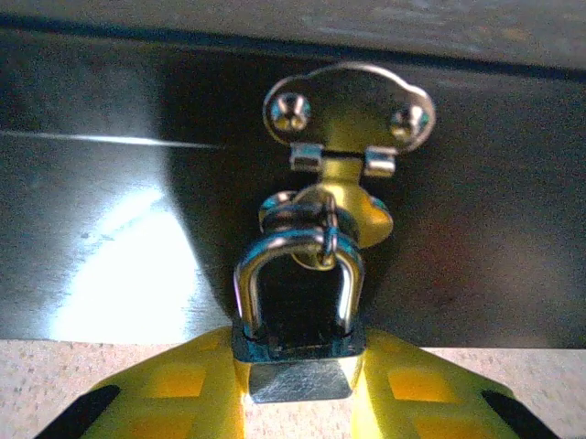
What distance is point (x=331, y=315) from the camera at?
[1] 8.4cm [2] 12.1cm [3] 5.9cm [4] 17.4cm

[1] 8.4cm

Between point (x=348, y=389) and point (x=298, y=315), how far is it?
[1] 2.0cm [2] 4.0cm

[1] 2.0cm

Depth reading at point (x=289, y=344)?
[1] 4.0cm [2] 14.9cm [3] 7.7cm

[3] 7.7cm

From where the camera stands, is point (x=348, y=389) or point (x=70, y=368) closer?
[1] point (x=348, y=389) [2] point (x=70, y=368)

[1] point (x=348, y=389)

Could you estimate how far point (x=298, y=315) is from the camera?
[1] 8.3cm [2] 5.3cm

[1] 8.3cm

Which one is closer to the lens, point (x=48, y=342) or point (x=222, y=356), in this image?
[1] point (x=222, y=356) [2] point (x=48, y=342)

[1] point (x=222, y=356)

